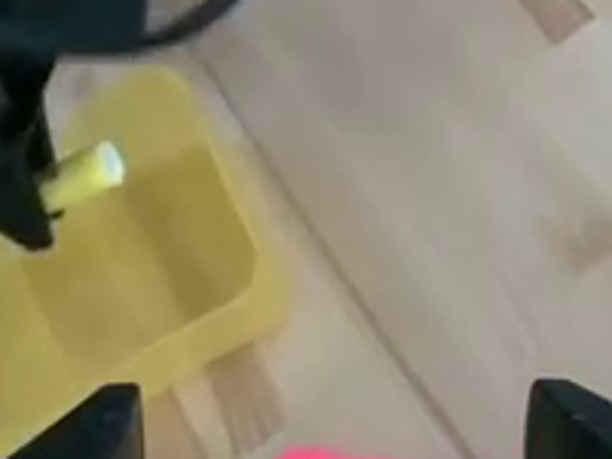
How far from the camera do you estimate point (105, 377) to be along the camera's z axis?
464 mm

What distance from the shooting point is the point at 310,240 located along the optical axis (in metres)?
0.478

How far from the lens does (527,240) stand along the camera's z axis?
444 mm

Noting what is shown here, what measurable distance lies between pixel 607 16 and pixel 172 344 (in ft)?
0.813

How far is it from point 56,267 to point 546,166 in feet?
0.825

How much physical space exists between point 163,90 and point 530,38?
173 millimetres

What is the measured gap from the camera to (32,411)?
1.623 ft

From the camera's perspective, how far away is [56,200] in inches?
16.37

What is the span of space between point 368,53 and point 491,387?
0.177 m

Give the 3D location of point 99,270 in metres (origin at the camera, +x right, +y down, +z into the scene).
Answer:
(-0.107, 0.021, 0.509)

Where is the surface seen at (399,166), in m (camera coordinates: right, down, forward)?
(0.043, -0.029, 0.475)

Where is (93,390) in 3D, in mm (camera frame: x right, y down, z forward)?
(-106, 80, 489)

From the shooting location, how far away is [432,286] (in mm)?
452

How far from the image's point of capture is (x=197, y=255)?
1.621 feet

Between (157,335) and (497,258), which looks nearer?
(497,258)

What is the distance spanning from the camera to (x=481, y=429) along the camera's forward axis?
42.4 cm

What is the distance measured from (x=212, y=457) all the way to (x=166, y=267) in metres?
0.099

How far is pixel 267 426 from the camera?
454mm

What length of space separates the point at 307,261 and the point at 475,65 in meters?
0.122
